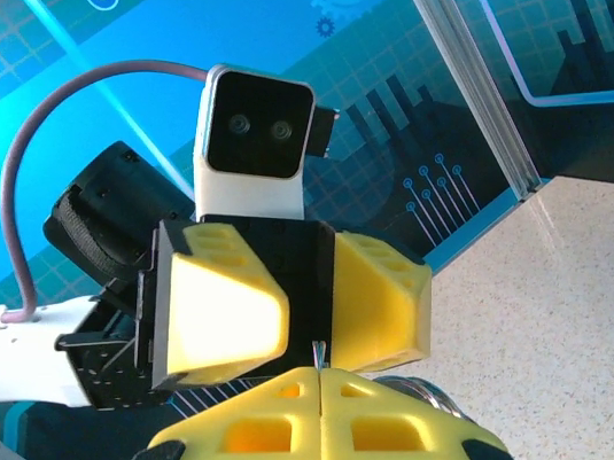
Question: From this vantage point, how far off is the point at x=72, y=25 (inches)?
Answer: 24.2in

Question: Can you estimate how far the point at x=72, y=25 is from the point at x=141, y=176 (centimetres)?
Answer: 49.7cm

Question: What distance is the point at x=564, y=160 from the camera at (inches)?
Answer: 29.0in

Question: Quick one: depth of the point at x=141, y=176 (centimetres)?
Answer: 25.2cm

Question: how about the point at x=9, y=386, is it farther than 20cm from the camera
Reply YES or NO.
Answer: YES

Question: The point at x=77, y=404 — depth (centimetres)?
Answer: 28.8cm

